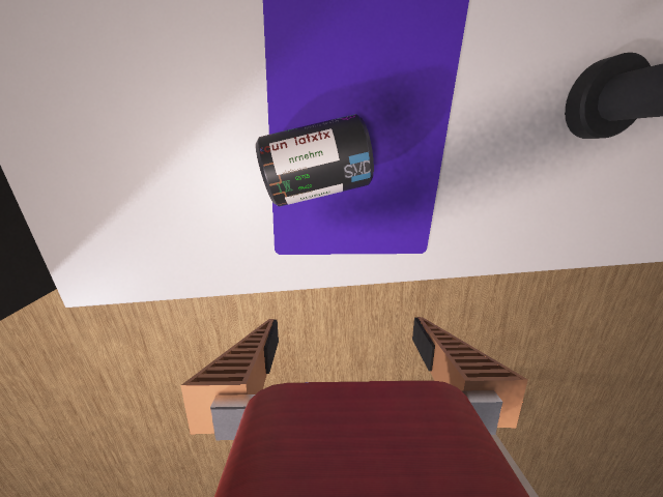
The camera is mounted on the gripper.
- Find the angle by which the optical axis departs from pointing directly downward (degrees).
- ~21 deg
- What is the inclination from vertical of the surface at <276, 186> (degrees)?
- ~70 deg
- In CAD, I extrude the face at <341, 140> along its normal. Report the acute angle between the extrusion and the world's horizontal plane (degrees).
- ~65 deg
